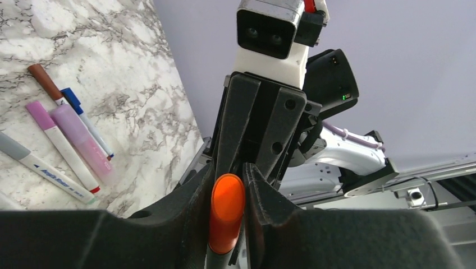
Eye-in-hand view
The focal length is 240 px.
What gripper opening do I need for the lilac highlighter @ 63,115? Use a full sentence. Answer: The lilac highlighter @ 63,115 measures 0.9 inches across.
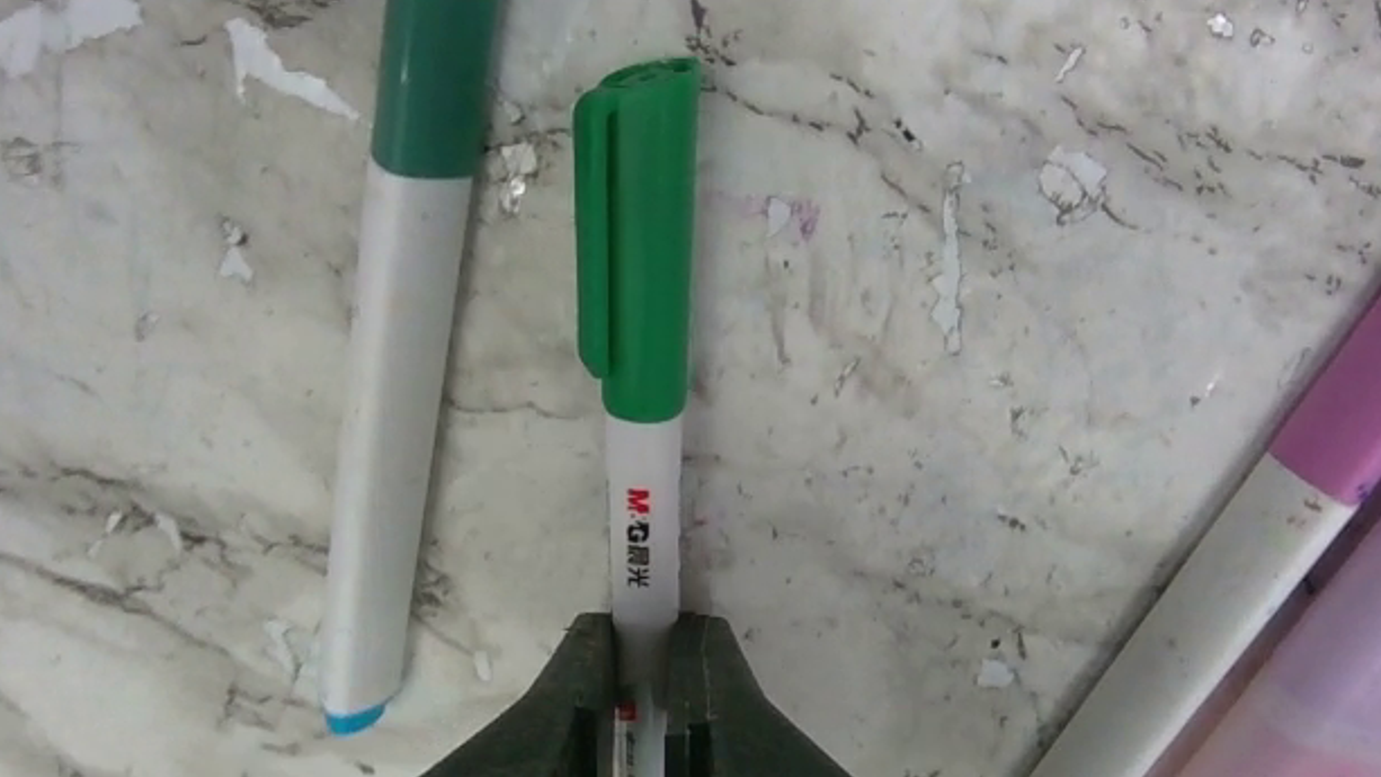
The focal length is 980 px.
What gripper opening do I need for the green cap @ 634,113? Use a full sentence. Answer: The green cap @ 634,113 measures 0.5 inches across.
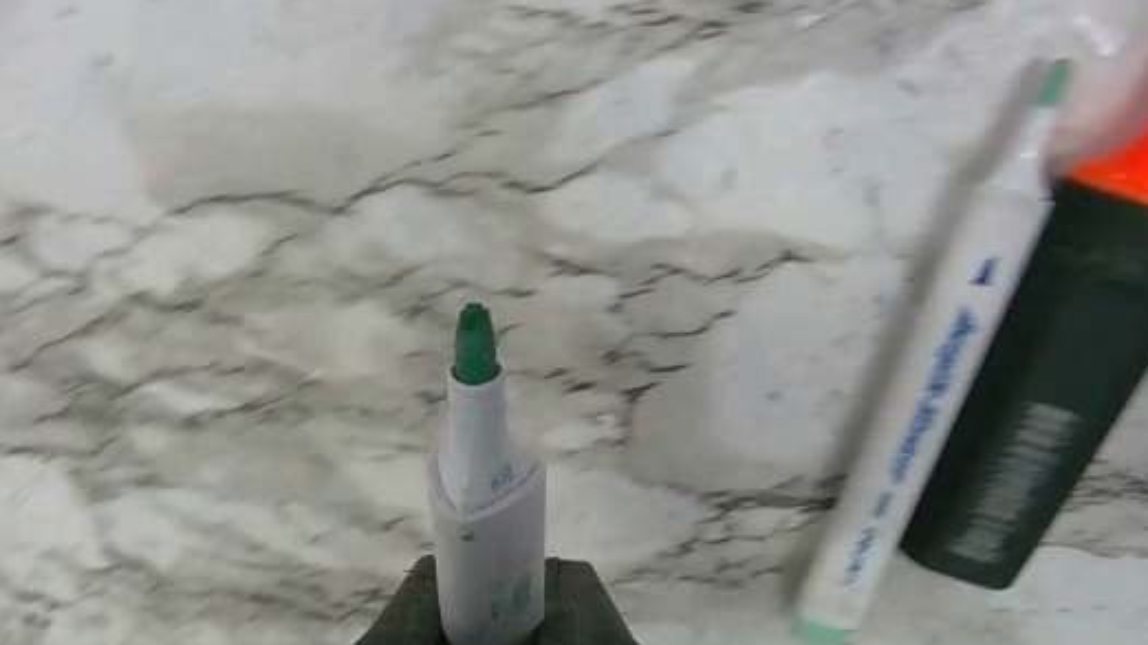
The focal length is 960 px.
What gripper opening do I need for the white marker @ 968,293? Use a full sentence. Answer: The white marker @ 968,293 measures 0.5 inches across.
